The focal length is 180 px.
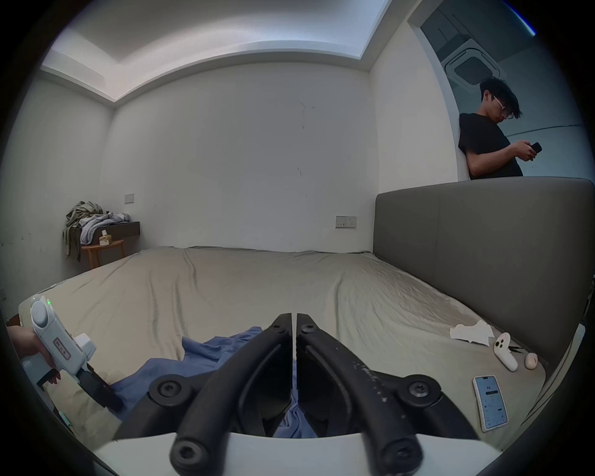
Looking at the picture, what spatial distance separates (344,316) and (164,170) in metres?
1.841

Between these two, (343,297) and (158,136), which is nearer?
(343,297)

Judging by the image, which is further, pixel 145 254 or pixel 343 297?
pixel 145 254

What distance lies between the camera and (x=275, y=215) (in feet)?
4.571

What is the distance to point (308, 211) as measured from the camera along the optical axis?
1.396m

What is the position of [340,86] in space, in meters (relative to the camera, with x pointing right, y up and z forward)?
(0.405, 1.428, 1.231)

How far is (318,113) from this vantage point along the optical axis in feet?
4.186

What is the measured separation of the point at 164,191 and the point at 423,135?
2.081 meters

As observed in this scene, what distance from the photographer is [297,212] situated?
54.93 inches

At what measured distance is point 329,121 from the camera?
128.9 cm

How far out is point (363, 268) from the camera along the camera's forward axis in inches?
40.64

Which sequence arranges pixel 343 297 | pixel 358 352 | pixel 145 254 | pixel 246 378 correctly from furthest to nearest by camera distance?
pixel 145 254 → pixel 343 297 → pixel 358 352 → pixel 246 378

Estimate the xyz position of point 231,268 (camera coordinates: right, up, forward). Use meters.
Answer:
(-0.370, -0.175, 0.945)

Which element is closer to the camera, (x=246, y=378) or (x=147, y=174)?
(x=246, y=378)

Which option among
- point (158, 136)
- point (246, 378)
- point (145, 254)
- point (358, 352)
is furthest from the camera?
point (158, 136)

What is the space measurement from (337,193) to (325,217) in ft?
0.722

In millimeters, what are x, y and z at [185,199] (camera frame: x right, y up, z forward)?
(-991, 338, 1343)

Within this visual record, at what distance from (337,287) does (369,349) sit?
1.284 feet

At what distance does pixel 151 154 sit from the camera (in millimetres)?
1247

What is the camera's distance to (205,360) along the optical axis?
0.956 ft

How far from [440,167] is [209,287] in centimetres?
125.6

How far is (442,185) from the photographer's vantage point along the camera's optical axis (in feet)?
2.040

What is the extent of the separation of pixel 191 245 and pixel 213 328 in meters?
1.221
